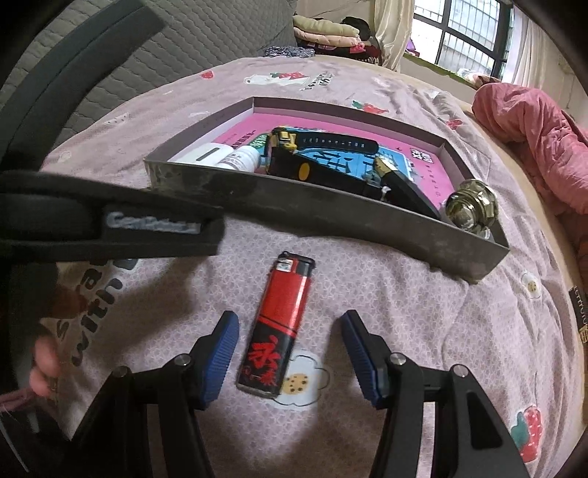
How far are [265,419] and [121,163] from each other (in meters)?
0.302

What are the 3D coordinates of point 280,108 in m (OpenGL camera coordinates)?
(-0.018, 0.222, -0.284)

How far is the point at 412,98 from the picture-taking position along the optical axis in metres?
0.439

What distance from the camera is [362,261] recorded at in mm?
136

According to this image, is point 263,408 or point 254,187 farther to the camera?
point 254,187

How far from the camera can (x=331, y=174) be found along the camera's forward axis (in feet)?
0.487

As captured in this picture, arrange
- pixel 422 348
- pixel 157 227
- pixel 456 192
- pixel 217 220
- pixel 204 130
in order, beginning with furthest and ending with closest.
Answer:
pixel 204 130
pixel 456 192
pixel 422 348
pixel 217 220
pixel 157 227

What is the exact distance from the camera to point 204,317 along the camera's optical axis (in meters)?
0.116

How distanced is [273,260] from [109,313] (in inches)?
4.56

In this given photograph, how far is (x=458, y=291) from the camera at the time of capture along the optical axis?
123 mm

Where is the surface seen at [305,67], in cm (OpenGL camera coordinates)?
(4.1, 59.9, -52.5)

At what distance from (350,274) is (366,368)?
0.211ft

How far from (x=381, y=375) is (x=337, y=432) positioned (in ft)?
0.149

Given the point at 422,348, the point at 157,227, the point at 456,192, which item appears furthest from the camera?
the point at 456,192

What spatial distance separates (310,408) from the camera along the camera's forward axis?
9.3cm

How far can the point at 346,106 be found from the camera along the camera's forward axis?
322mm

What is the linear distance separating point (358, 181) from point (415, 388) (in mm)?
132

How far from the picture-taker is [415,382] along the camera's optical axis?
6.1 centimetres

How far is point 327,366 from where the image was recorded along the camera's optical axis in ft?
0.344

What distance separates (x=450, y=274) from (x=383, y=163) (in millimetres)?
106

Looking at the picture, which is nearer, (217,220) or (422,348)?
(217,220)

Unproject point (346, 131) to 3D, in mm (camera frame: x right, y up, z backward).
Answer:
(72, 168, -263)
